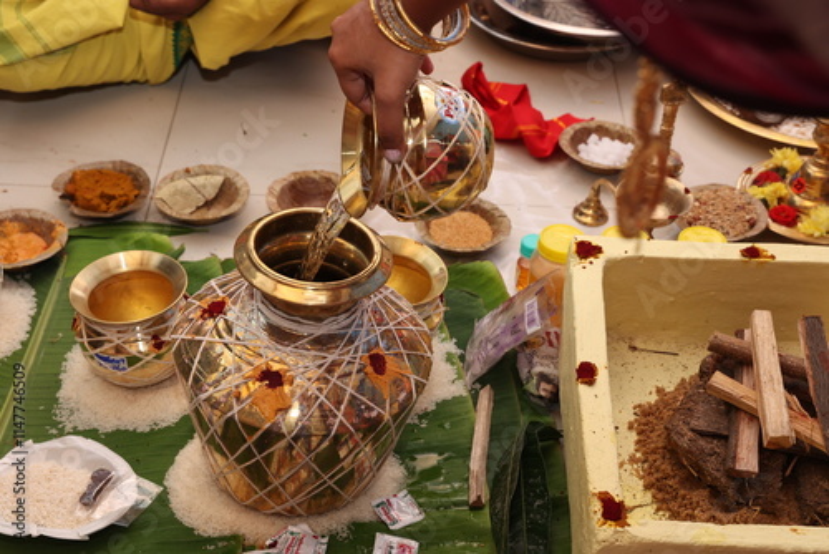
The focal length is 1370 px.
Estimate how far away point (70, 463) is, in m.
1.171
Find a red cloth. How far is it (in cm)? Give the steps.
Pixel: (516, 113)
Endpoints: (463, 75), (557, 143)
Apparent span = √((557 − 463)² + (143 − 75)²) = 116 px
Real span ≈ 13.9 cm
Distance from the camera = focal length × real span / apparent span = 1370 × 13.9 / 116 = 164.2 cm
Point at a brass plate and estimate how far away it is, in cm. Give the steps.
Pixel: (748, 125)
Endpoints: (688, 92), (814, 148)
Apparent span = √((814 − 688)² + (148 − 92)²) = 138 px
Real span ≈ 17.3 cm
Distance from the camera = focal length × real span / apparent span = 1370 × 17.3 / 138 = 171.7 cm
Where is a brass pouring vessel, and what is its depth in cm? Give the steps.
Pixel: (426, 158)
Endpoints: (337, 191), (491, 125)
Apparent span = √((491 − 337)² + (191 − 125)²) = 168 px
Real span ≈ 13.0 cm
Distance from the camera = focal length × real span / apparent span = 1370 × 13.0 / 168 = 106.0 cm
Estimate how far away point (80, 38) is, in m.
1.513
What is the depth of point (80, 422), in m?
1.232
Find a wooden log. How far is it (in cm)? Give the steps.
Pixel: (743, 430)
Endpoints: (741, 476), (746, 329)
Apparent span = √((746 − 741)² + (476 − 329)²) = 147 px
Real span ≈ 12.1 cm
Distance from the camera = focal length × real span / apparent span = 1370 × 12.1 / 147 = 112.8 cm
